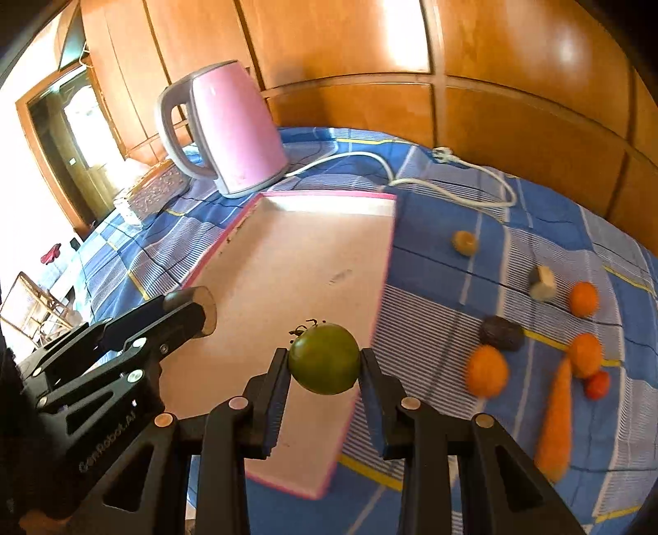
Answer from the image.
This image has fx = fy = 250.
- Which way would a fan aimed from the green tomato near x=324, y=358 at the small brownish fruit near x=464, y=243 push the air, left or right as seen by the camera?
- Right
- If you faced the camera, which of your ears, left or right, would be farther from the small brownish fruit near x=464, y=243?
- Right
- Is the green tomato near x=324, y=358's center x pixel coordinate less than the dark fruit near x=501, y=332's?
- Yes
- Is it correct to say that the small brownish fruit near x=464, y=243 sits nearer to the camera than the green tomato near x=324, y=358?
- No
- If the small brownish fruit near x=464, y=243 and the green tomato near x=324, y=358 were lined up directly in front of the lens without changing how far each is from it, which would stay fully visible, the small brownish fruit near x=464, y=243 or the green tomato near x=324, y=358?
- The green tomato
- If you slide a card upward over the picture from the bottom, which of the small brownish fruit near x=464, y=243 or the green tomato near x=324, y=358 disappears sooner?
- The green tomato
